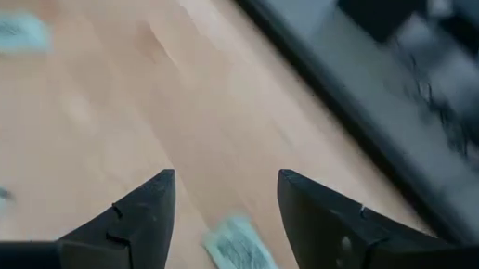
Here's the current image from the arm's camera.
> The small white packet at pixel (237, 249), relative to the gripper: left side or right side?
right
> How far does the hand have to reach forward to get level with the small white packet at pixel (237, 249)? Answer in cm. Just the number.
4.4
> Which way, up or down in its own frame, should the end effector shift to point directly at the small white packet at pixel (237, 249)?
down
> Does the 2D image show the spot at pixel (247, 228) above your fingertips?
no
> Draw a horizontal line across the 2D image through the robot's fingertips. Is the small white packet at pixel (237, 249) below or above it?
below
